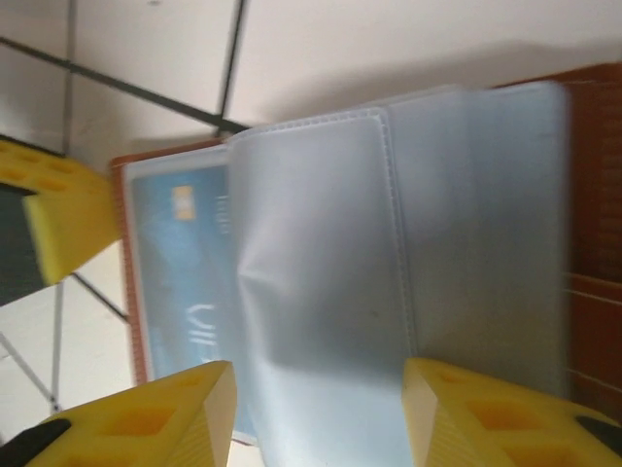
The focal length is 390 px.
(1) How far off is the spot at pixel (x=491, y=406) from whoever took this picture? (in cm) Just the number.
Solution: 7.0
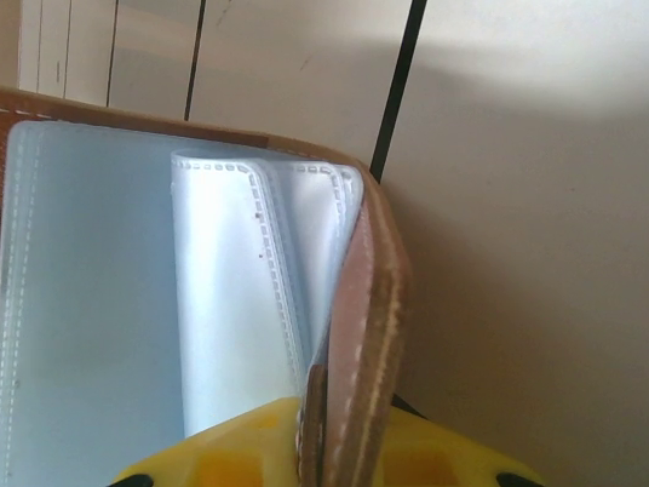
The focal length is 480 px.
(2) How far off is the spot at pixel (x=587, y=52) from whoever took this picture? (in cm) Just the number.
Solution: 7.3
